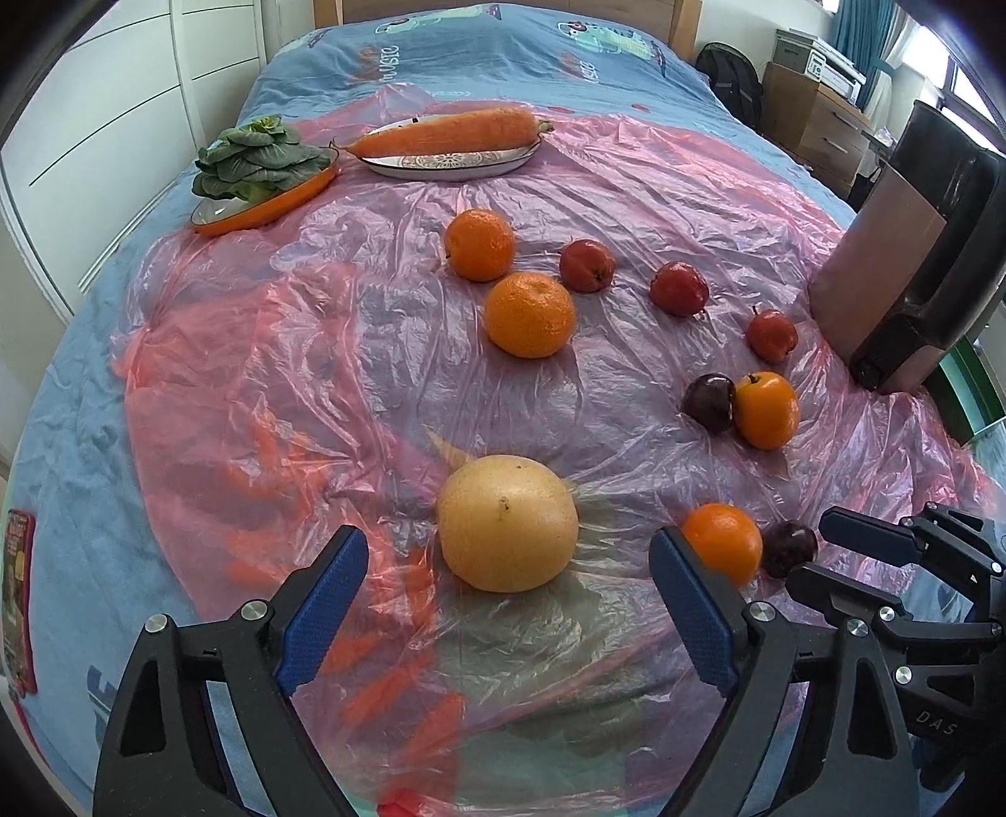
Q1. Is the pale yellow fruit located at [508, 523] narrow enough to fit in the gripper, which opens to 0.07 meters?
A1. yes

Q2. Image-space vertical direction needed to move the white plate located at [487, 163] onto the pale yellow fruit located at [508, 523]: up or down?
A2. down

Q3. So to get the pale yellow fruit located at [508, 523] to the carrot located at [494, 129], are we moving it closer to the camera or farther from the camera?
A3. farther

